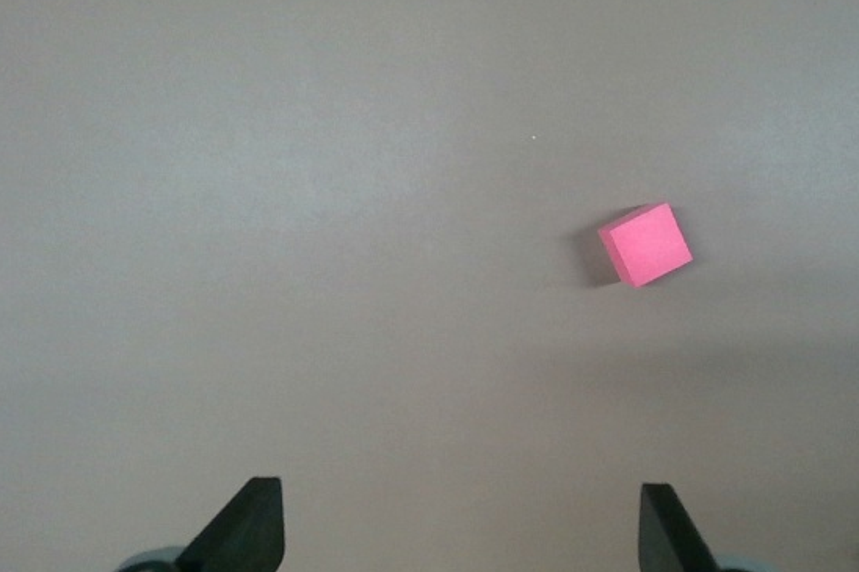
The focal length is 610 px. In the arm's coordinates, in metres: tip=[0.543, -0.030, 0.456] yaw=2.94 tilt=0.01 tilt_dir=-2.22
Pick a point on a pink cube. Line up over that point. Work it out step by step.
Pink cube: pixel (646, 243)
Spot straight below the gripper: (488, 314)
Gap right in the image ≈ 0.147 m
Gap up in the image ≈ 0.069 m
Image right, in the arm's axes = (cos(yaw), sin(yaw)) = (cos(2.94), sin(2.94)) = (-0.980, 0.200)
Image up, in the arm's axes = (-sin(yaw), cos(yaw)) = (-0.200, -0.980)
Move = gap right × image right + gap up × image up = 0.147 × (-0.980, 0.200) + 0.069 × (-0.200, -0.980) = (-0.158, -0.038) m
Target = tip + move = (0.543, -0.030) + (-0.158, -0.038) = (0.385, -0.068) m
Length of the move = √((-0.158)² + (-0.038)²) = 0.163 m
Lined up before the move (within 0.02 m)? 0.163 ≥ 0.02, so no
